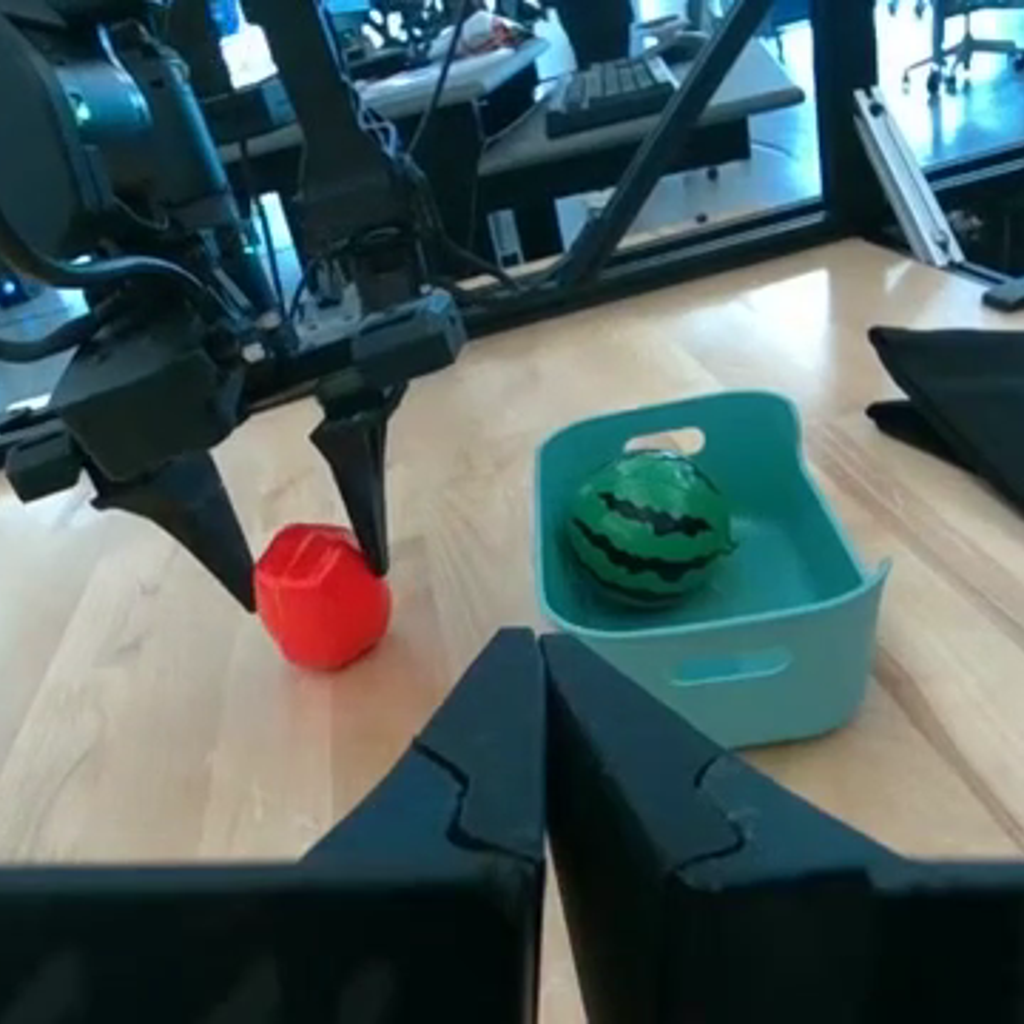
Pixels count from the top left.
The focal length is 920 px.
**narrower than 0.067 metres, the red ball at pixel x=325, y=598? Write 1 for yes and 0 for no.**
1

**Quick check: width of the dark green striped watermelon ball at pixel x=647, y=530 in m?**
Approximately 0.058 metres.

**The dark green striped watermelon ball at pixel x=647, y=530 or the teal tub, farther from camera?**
The dark green striped watermelon ball.

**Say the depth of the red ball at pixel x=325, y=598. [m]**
Approximately 0.361 metres.

